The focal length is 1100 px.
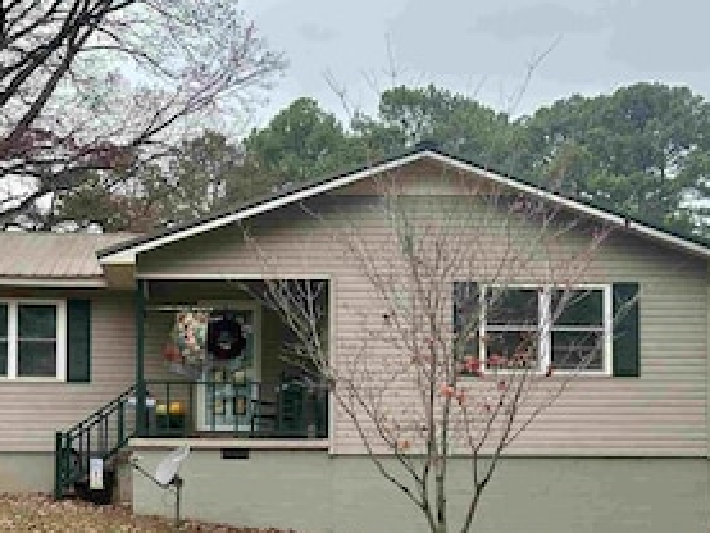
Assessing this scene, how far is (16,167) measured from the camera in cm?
2291

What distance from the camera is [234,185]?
29613mm

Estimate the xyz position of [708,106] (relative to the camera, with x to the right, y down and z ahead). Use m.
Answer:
(13.09, -5.83, 44.20)

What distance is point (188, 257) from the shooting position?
14125 millimetres

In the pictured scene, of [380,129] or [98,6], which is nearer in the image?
[98,6]

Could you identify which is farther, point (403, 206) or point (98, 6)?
point (98, 6)

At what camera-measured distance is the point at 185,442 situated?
533 inches

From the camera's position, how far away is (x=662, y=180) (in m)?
43.6

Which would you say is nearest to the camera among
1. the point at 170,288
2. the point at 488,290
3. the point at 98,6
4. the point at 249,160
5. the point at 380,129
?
the point at 488,290

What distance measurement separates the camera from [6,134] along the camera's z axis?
2317 cm

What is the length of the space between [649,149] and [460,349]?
113 ft

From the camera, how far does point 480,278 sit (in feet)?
43.8

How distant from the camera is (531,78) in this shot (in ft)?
41.0

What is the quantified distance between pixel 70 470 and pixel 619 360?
7298mm

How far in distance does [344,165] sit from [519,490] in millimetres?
22269

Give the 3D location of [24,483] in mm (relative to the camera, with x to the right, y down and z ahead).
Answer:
(-4520, 2944, 14449)

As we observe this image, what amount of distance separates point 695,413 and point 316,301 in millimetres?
5000

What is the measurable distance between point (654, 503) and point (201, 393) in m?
6.12

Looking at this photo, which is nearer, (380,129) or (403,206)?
(403,206)

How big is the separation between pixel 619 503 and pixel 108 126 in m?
14.2

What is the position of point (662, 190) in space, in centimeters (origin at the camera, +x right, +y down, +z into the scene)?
(1130, -267, 4325)

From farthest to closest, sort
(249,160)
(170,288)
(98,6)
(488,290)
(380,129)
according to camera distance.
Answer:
(380,129)
(249,160)
(98,6)
(170,288)
(488,290)

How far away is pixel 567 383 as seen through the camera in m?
14.1
